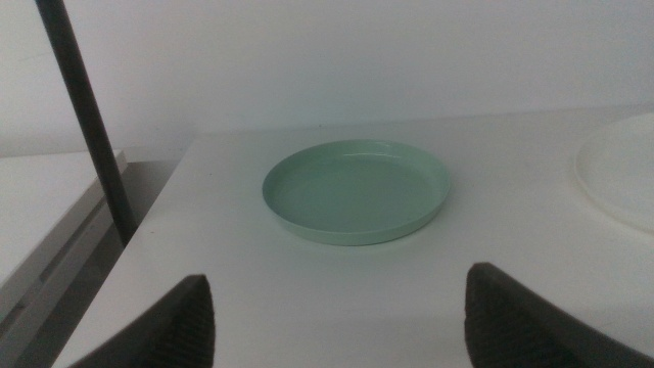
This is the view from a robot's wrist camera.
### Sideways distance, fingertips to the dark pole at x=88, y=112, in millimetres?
left: 206 mm

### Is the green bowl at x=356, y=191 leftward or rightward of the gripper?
right

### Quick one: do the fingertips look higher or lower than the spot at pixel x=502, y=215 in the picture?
lower

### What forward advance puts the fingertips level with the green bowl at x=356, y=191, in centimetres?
~34.9 cm

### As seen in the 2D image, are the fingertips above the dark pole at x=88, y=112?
no

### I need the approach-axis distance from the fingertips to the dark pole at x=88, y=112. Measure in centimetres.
~29.2 cm

